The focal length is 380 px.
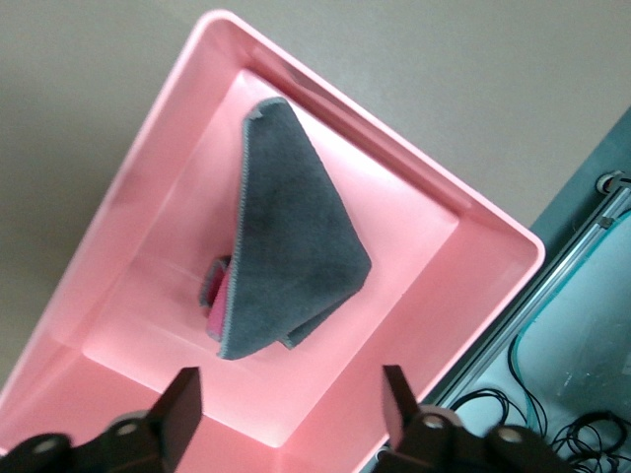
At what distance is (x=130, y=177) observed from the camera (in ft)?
0.733

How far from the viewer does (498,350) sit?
1177mm

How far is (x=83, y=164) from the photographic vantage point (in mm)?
300

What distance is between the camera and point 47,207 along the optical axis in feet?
1.011

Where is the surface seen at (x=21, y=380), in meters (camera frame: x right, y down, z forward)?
(-0.200, 0.097, 0.255)

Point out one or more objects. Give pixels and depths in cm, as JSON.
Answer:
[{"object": "bin", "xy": [157, 186], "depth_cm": 27.8}, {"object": "cloth", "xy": [292, 260], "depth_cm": 31.2}]

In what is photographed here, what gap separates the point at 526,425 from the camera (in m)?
1.270

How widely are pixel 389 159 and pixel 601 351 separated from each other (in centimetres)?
131.7

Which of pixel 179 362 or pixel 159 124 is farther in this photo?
pixel 179 362

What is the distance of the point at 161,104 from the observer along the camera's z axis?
0.665ft

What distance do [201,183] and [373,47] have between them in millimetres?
170

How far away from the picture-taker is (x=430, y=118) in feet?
1.004

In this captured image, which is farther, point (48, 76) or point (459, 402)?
point (459, 402)

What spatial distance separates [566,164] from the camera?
0.323 metres

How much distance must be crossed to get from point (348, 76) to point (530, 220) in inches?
7.95

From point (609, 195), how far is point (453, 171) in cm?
103.8

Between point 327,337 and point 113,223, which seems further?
point 327,337

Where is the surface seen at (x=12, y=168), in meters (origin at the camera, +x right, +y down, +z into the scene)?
(-0.242, -0.055, 0.299)
